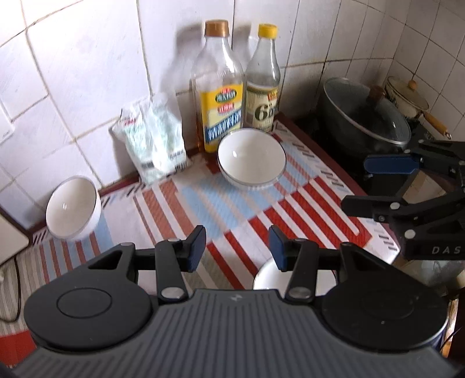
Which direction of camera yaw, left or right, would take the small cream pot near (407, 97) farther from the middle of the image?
Left
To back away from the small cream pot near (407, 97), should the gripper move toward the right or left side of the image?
Left
